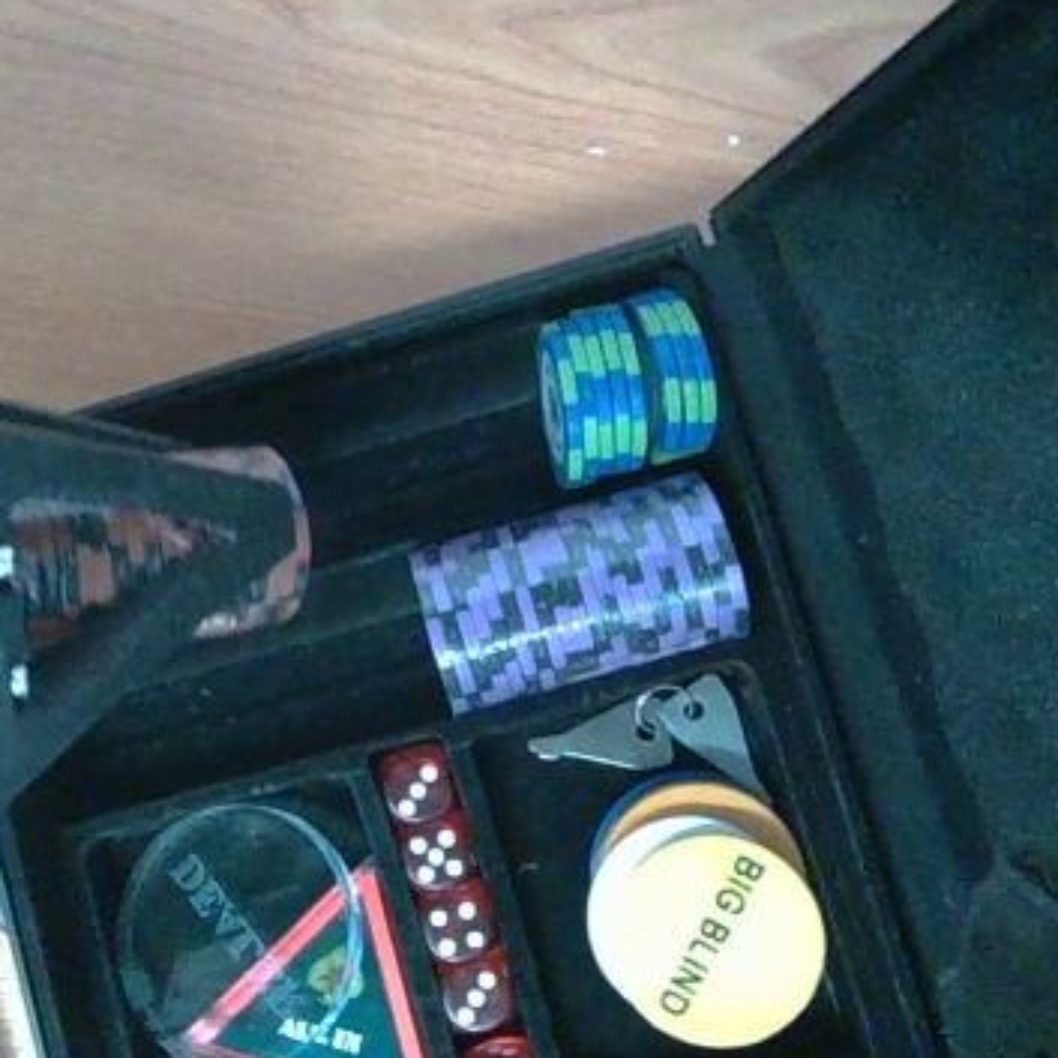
Question: What's the minimum gripper opening that fits around the yellow disc at (720, 945) (cm)? Round it.
Answer: About 5 centimeters across.

Question: Can you tell me whether the yellow disc at (720, 945) or the case is closer to the camera?
Answer: The case sits closer.

